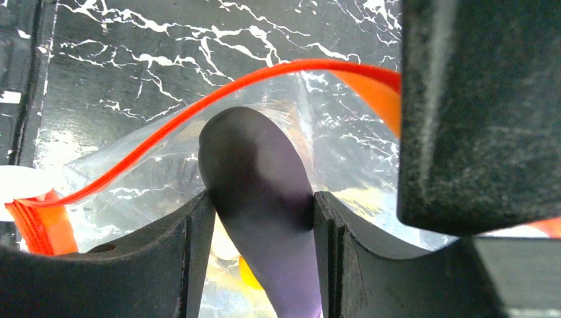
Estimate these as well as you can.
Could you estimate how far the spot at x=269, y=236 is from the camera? 13.9 centimetres.
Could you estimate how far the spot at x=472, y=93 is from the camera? 3.4 centimetres.
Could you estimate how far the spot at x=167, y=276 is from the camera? 7.8 centimetres.
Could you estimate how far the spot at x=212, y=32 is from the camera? 30.4 centimetres.
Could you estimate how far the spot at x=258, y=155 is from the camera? 12.5 centimetres.
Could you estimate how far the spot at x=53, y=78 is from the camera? 24.6 centimetres.
